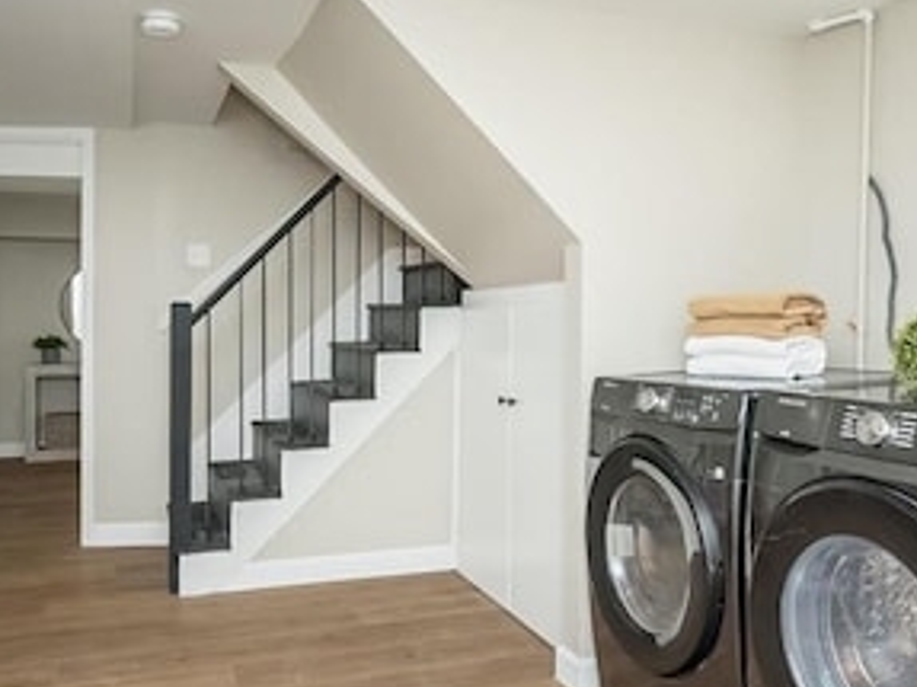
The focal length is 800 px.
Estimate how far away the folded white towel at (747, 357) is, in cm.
208.0
